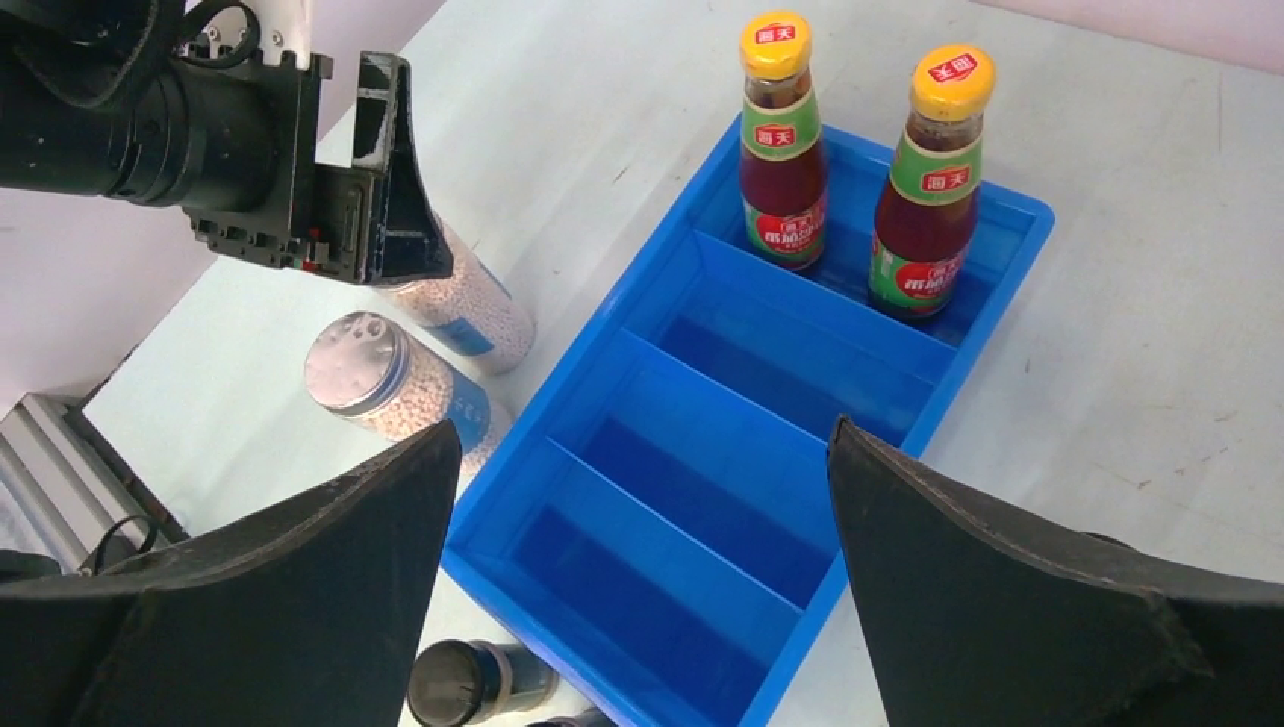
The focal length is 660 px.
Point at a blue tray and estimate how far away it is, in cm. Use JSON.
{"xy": [644, 552], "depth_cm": 41.5}
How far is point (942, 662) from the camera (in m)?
0.093
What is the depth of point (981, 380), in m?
0.409
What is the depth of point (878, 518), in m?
0.117
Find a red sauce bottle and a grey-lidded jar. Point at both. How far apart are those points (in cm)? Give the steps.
Red sauce bottle: at (782, 150), depth: about 34.4 cm
Grey-lidded jar: at (380, 382), depth: about 33.8 cm
Offset in the image plane: about 24.2 cm
Depth offset = 34.4 - 33.8 = 0.6 cm
Distance = sqrt(offset in the image plane^2 + depth offset^2) = sqrt(24.2^2 + 0.6^2) = 24.2 cm
